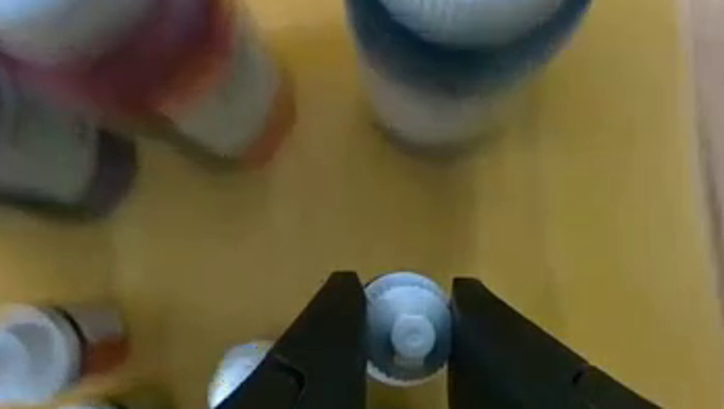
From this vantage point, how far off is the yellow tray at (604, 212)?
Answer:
The picture puts the yellow tray at (604, 212) at a depth of 0.158 m.
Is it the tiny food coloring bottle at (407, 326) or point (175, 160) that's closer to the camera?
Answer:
Comparing the tiny food coloring bottle at (407, 326) and point (175, 160), the smaller distance from the camera belongs to the tiny food coloring bottle at (407, 326).
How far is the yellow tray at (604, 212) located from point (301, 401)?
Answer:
The segment joining the yellow tray at (604, 212) and point (301, 401) has a length of 0.113 m.
